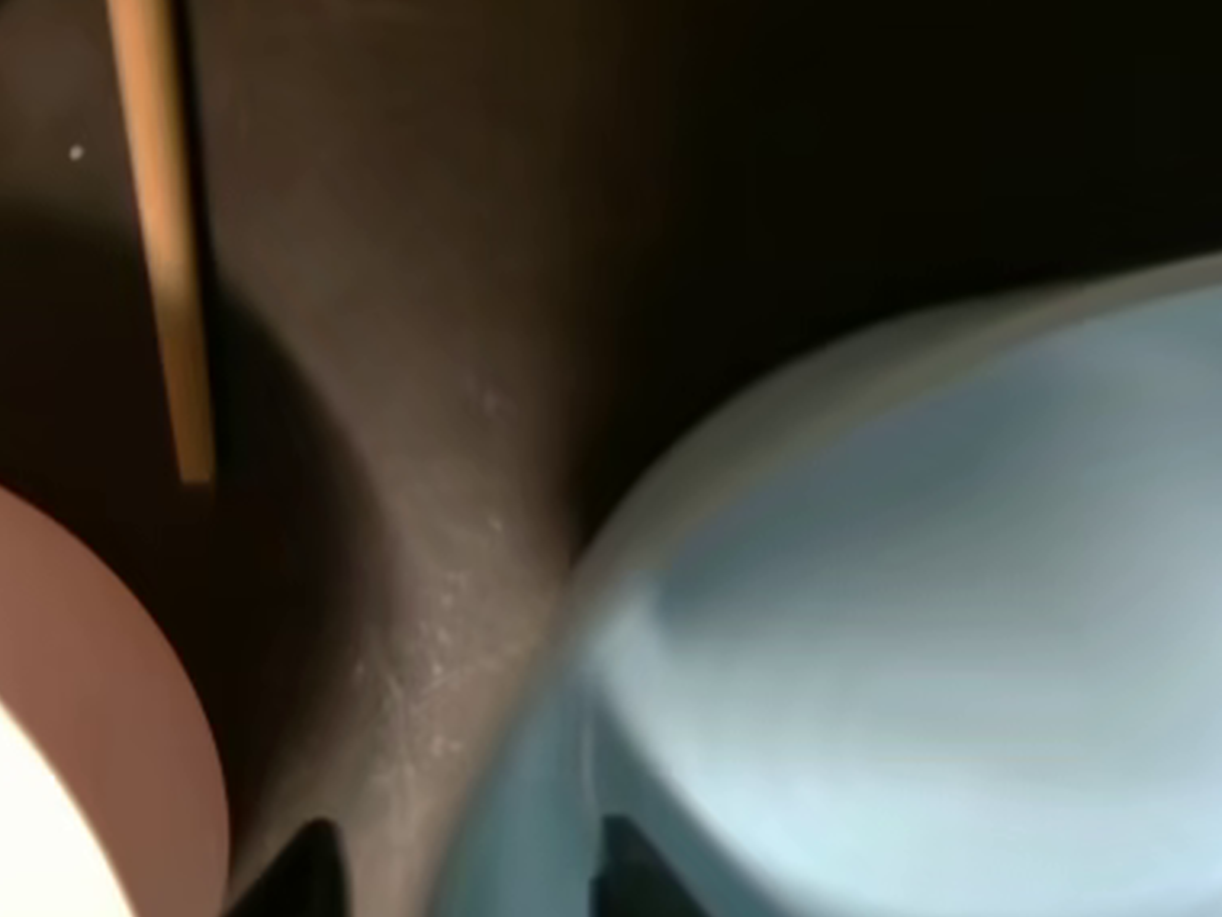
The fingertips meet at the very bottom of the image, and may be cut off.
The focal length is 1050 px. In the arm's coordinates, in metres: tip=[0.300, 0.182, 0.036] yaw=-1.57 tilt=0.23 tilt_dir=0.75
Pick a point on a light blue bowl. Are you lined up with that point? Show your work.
Light blue bowl: pixel (1021, 677)
Spot straight below the gripper: (509, 709)
Offset right in the picture: about 0.058 m
Offset up in the picture: about 0.013 m
Picture right, in the arm's axes = (cos(yaw), sin(yaw)) = (cos(-1.57), sin(-1.57)) = (0.001, -1.000)
Picture up, in the arm's axes = (-sin(yaw), cos(yaw)) = (1.000, 0.001)
Move = offset right * picture right + offset up * picture up = 0.058 * (0.001, -1.000) + 0.013 * (1.000, 0.001) = (0.013, -0.058) m
Goal = tip + move = (0.300, 0.182) + (0.013, -0.058) = (0.313, 0.124) m
Distance to move = sqrt(0.013^2 + (-0.058)^2) = 0.059 m
Lined up (within 0.02 m)? 0.059 >= 0.02, so no
